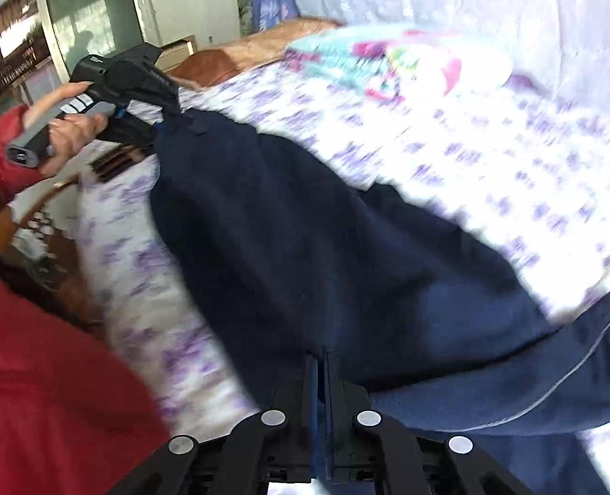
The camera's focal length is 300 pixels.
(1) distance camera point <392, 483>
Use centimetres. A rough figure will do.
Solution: That's 4 cm.
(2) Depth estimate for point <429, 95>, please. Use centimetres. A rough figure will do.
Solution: Around 47 cm.
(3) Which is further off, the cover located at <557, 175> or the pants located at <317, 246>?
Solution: I'd go with the cover.
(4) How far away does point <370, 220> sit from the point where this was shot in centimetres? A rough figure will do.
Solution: The depth is 22 cm.
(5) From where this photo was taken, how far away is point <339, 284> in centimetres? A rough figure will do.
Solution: Estimated at 19 cm.
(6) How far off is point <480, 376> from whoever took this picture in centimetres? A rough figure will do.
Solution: Somewhere near 15 cm.
